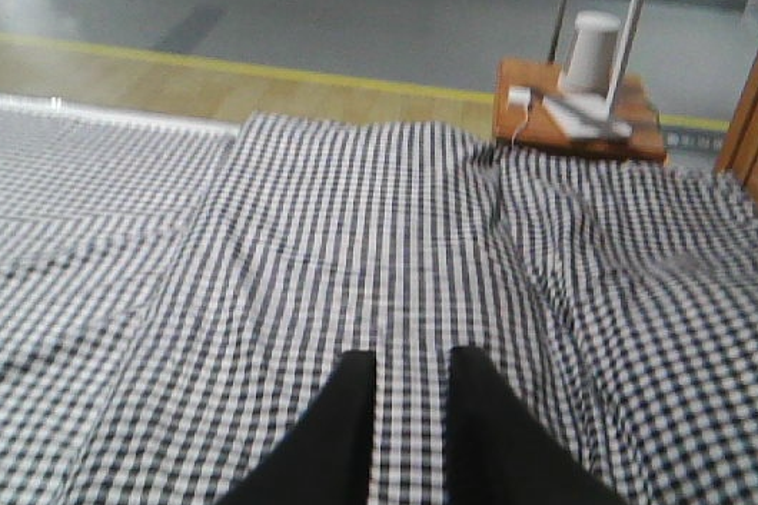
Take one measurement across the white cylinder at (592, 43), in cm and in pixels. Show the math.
True size ≈ 19.9 cm
Edges: (583, 90), (599, 12)
Apparent size = √((599 - 583)² + (90 - 12)²) = 80 px
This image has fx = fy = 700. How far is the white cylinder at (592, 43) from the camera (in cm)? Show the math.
Distance from the camera = focal length · true size / apparent size = 700 · 19.9 / 80 = 174.1 cm
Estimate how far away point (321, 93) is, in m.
2.896
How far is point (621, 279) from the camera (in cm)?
102.0
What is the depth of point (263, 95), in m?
2.827
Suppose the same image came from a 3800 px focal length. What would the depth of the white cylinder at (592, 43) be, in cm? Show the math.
Distance from the camera = focal length · true size / apparent size = 3800 · 19.9 / 80 = 945.2 cm
